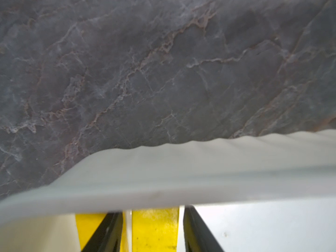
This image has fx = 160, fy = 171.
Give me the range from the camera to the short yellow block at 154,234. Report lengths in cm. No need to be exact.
~11 centimetres

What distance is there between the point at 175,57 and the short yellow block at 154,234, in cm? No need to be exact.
~11 centimetres

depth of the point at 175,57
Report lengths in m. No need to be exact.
~0.09 metres

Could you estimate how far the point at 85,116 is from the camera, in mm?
~98 millimetres

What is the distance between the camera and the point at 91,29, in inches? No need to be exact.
~3 inches

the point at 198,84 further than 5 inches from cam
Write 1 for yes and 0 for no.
0

